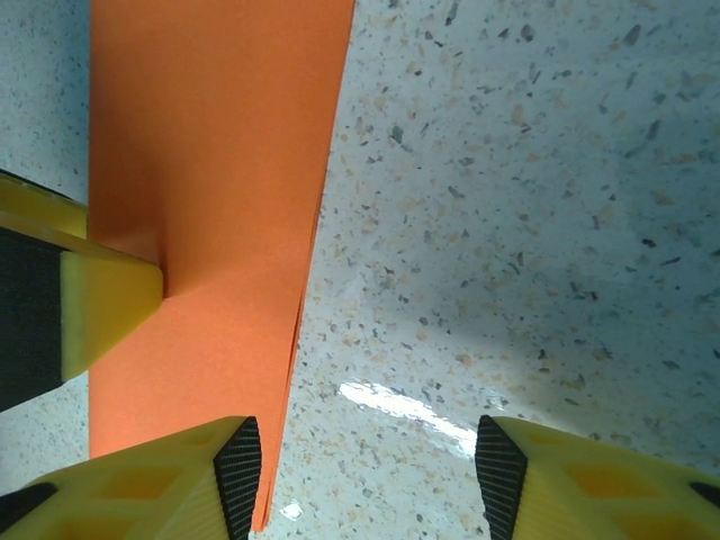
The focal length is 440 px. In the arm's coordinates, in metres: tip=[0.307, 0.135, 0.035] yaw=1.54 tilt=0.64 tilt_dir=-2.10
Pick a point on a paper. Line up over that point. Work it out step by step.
Paper: pixel (203, 146)
Spot straight below the gripper: (427, 389)
Gap right in the image ~ -0.078 m
Gap up in the image ~ 0.067 m
Image right, in the arm's axes = (cos(yaw), sin(yaw)) = (cos(1.54), sin(1.54)) = (0.031, 1.000)
Image up, in the arm's axes = (-sin(yaw), cos(yaw)) = (-1.000, 0.031)
Move = gap right * image right + gap up * image up = -0.078 * (0.031, 1.000) + 0.067 * (-1.000, 0.031) = (-0.069, -0.076) m
Target = tip + move = (0.307, 0.135) + (-0.069, -0.076) = (0.238, 0.059) m
Length of the move = sqrt((-0.069)**2 + (-0.076)**2) = 0.103 m
Already lined up (within 0.02 m)? 0.103 >= 0.02, so no
